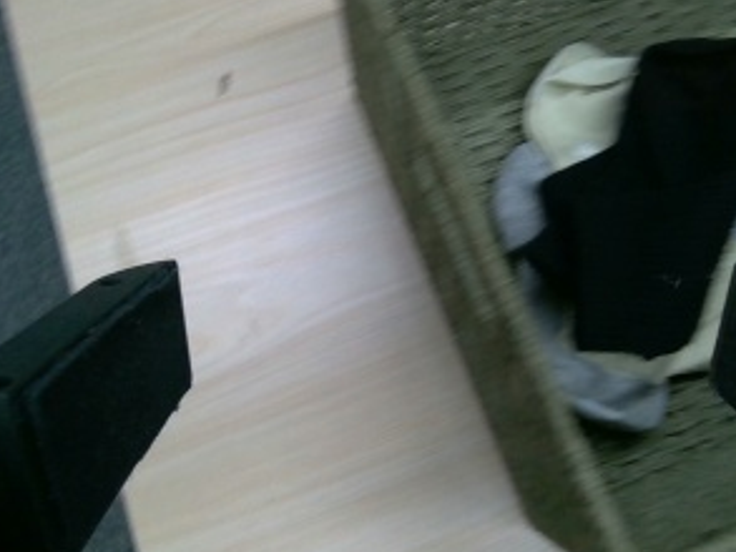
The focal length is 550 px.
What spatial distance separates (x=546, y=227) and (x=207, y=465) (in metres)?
0.195

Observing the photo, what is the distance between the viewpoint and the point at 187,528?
0.845ft

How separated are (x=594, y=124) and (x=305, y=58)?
17.0 centimetres

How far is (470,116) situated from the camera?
30.3 cm

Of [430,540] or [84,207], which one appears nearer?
[430,540]

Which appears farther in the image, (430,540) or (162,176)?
(162,176)

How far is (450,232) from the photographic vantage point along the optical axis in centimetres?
20.6

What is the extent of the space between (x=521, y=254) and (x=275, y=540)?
17.4 cm

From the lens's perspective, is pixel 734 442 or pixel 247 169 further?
pixel 247 169

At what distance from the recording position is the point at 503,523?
248 mm

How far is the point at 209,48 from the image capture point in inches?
13.03

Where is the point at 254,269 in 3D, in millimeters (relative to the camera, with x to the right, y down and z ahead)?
(-59, -3, 291)

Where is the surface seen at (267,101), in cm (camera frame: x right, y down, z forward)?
(-5.7, -10.1, 31.9)

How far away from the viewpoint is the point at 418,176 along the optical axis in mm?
227

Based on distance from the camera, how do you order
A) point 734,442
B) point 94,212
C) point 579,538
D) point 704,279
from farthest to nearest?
1. point 94,212
2. point 734,442
3. point 704,279
4. point 579,538

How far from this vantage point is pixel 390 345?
27.6cm

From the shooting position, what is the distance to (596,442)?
0.821 ft

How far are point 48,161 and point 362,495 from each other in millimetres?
250

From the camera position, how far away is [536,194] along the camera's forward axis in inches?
10.40

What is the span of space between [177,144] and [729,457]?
1.066 ft

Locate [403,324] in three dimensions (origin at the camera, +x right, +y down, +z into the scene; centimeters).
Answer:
(1.9, 2.5, 27.8)

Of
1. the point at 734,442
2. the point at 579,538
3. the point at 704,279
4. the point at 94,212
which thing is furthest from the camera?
the point at 94,212

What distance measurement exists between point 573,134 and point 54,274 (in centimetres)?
94.1
